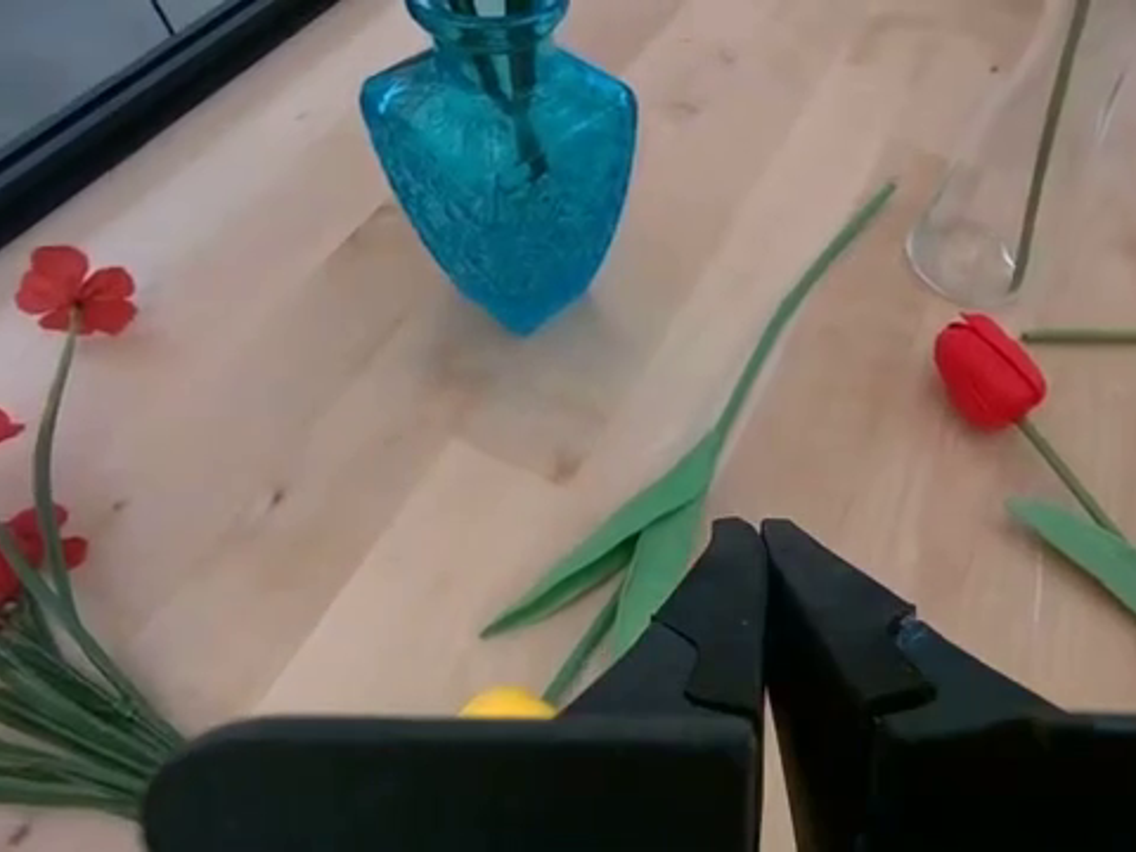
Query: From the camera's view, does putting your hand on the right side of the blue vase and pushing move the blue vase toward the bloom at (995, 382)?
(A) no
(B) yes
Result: A
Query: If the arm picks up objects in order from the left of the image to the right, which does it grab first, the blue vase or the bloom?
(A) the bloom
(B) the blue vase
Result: B
